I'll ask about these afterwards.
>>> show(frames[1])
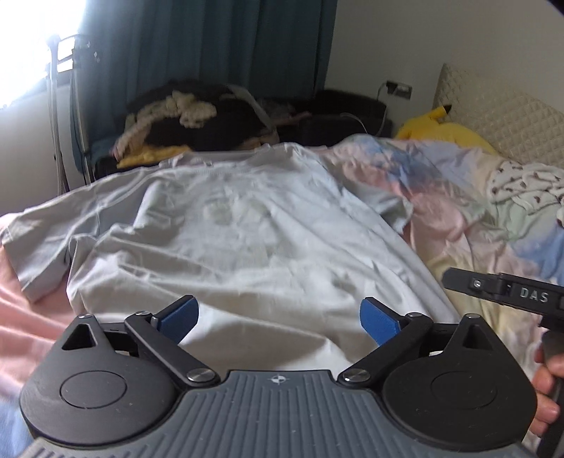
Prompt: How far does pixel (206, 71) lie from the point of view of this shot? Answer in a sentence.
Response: It's roughly 1279 mm from the lens.

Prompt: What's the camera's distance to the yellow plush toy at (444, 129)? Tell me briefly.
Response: About 797 mm.

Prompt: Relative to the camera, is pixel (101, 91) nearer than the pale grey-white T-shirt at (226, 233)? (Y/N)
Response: N.

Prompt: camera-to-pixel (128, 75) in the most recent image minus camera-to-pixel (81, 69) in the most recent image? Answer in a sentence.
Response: Pixel (128, 75) in the most recent image sits 340 mm further back.

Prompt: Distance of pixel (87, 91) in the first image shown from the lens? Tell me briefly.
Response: 905 mm.

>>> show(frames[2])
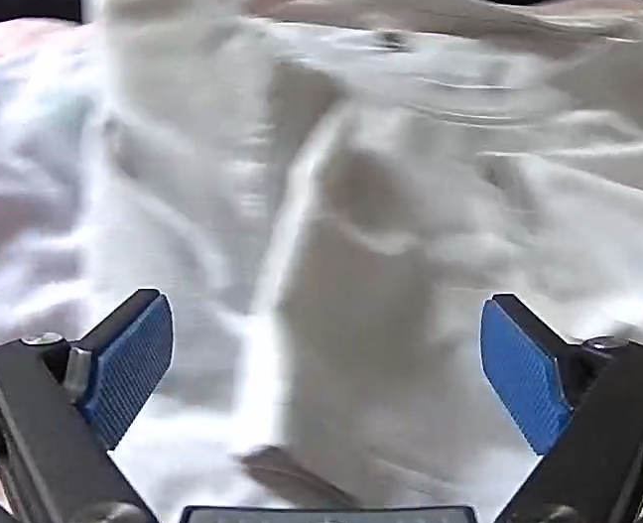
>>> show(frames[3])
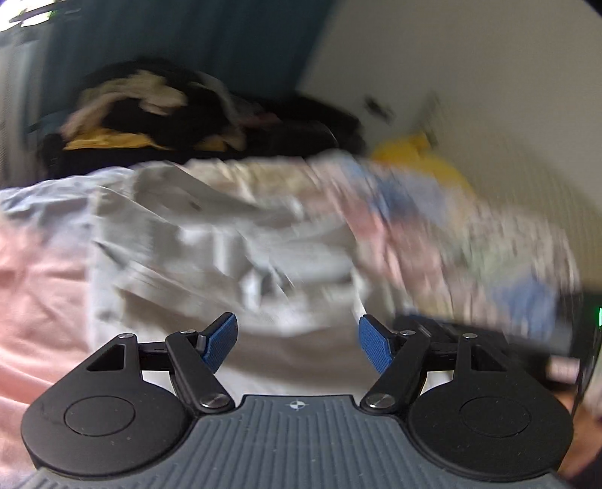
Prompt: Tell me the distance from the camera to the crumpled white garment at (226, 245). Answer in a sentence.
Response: It's 294 mm away.

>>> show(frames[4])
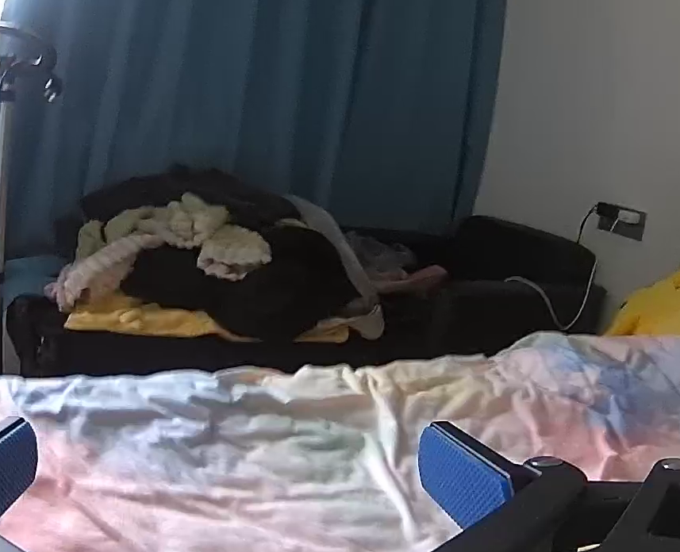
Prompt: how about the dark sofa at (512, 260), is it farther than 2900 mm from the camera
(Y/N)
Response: N.

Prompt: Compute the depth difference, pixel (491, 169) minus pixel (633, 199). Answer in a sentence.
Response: Depth difference is 512 mm.

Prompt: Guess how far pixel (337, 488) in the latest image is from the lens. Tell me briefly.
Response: 506 mm or so.

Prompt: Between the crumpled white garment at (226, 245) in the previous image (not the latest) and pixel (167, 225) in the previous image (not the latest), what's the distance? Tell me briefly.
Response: Roughly 79 mm.

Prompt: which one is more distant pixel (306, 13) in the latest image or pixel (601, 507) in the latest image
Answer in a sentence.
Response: Pixel (306, 13) in the latest image is farther.

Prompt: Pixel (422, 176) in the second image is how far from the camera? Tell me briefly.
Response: Close to 292 mm.

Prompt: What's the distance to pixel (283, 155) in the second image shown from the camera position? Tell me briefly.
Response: Roughly 255 mm from the viewpoint.

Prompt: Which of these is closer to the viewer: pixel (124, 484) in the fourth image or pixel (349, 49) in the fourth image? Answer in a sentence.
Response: Pixel (124, 484) in the fourth image is closer to the camera.

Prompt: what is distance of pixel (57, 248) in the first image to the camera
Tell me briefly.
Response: Around 263 mm.

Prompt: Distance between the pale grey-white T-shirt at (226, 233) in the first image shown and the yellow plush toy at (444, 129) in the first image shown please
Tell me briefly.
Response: roughly 921 mm

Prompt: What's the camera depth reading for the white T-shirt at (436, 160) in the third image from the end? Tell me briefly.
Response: About 299 mm from the camera.

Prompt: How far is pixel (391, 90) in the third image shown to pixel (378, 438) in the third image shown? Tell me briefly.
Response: About 1729 mm.

